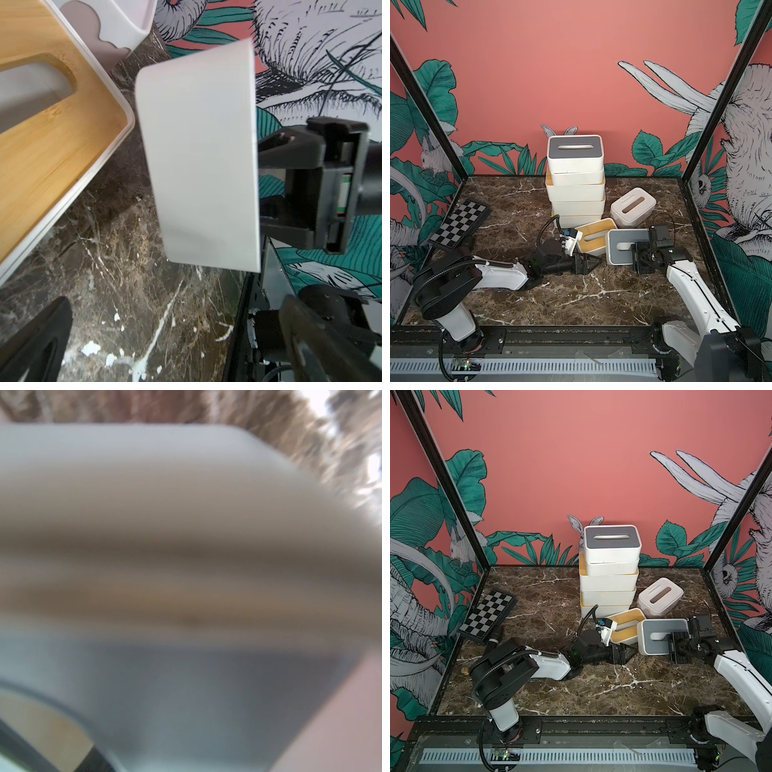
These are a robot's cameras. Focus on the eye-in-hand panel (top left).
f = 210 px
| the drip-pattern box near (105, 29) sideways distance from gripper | 0.063 m to the left. |
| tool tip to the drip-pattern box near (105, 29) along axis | 0.176 m. |
